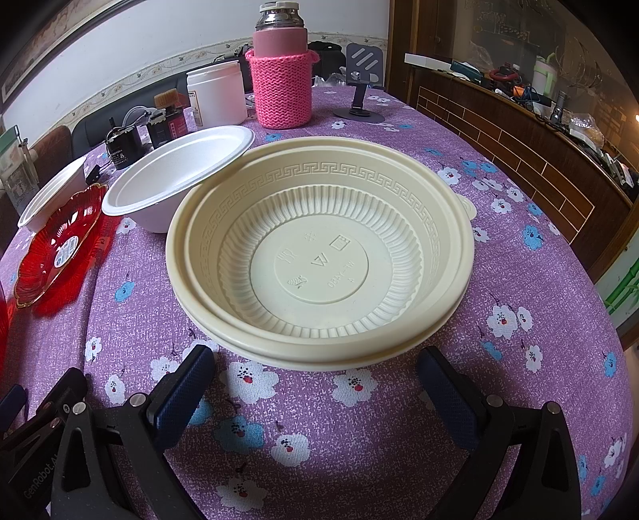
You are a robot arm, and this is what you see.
depth of pixel (391,142): 25 centimetres
pixel (462,403) range from camera: 7 centimetres
pixel (452,445) camera range: 8 centimetres
lens-to-pixel (293,136) distance: 26 centimetres
pixel (401,115) vs pixel (199,360) closest: Pixel (199,360)
depth to pixel (350,244): 15 centimetres
